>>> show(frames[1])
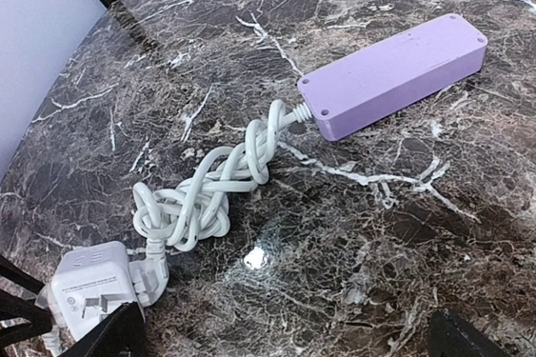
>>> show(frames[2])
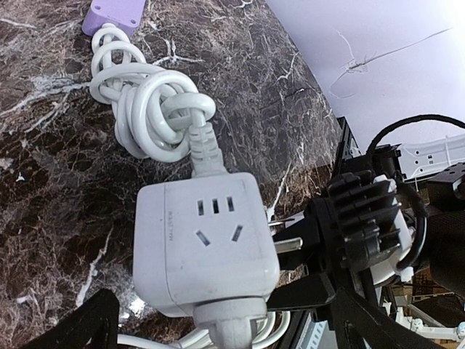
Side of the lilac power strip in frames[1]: right.
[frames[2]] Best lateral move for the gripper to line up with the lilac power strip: left.
